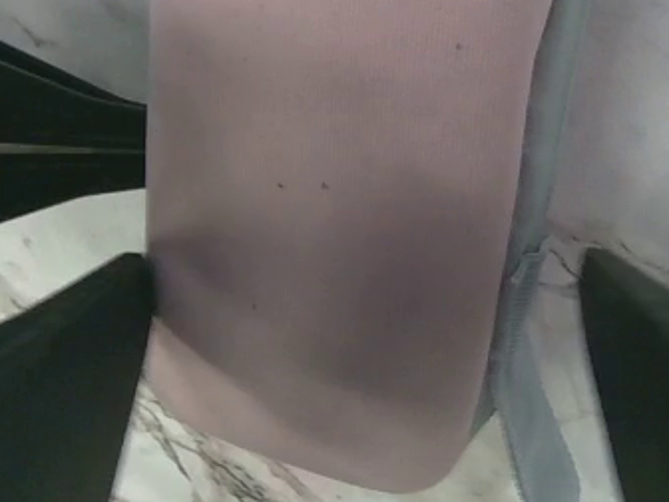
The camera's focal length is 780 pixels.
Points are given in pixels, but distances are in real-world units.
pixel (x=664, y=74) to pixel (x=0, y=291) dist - 0.227 m.
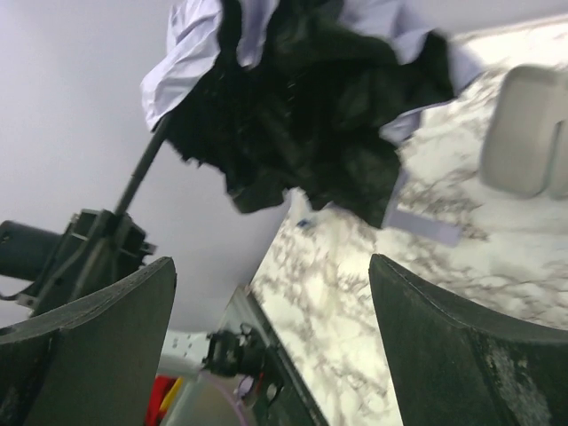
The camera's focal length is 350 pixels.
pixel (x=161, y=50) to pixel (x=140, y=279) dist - 0.818 m.
